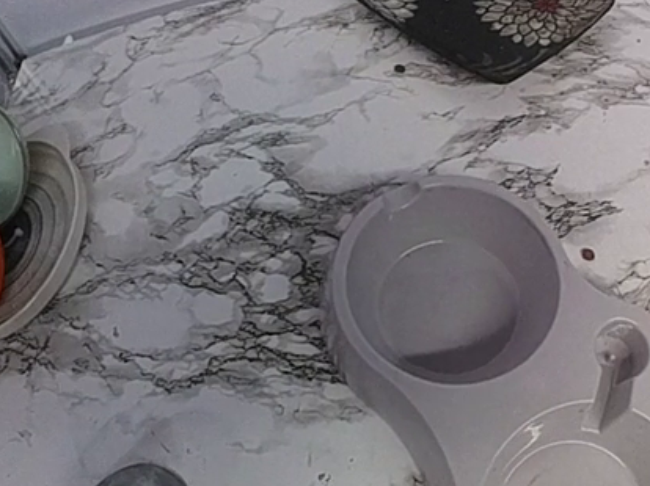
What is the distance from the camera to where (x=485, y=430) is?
24.8 centimetres

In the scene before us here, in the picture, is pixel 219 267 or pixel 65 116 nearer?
pixel 219 267

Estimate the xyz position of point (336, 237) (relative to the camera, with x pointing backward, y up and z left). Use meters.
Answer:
(-0.369, 0.004, -0.008)

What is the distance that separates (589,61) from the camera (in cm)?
41.6

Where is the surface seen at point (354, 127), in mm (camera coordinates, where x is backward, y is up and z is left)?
(-412, 91, -22)

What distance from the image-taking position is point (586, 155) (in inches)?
14.62

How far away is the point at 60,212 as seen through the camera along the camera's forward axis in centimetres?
40.6

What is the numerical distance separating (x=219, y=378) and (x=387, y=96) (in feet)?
0.838

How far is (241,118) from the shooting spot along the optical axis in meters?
0.434

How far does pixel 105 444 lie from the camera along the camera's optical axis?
0.325 meters

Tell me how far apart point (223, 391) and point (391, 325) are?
117 millimetres

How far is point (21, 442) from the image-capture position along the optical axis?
33.3 cm

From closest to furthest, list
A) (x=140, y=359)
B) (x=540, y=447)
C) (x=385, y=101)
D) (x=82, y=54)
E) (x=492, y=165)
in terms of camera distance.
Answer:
(x=540, y=447) → (x=140, y=359) → (x=492, y=165) → (x=385, y=101) → (x=82, y=54)

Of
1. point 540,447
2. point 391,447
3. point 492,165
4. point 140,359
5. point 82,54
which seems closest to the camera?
point 540,447

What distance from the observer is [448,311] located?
12.95 inches

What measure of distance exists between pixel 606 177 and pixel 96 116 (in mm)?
448

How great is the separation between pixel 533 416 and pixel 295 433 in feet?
0.472

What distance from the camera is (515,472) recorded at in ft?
0.881

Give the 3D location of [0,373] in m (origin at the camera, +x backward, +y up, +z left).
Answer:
(-0.361, -0.098, 0.260)

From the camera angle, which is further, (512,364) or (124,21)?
(124,21)

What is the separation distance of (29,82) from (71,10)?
0.328ft

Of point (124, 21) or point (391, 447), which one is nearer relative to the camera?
point (391, 447)
